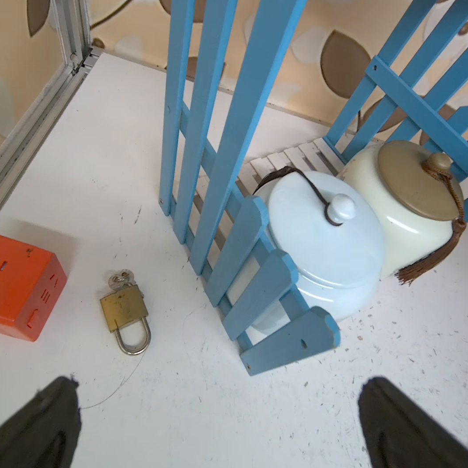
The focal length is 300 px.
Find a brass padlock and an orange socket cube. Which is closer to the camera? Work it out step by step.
Brass padlock: pixel (124, 309), depth ~ 27.7 cm
Orange socket cube: pixel (4, 283), depth ~ 22.0 cm
Compare the depths: 22.0 < 27.7
Answer: orange socket cube
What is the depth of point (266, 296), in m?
0.192
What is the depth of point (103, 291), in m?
0.292
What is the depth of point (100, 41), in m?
0.494
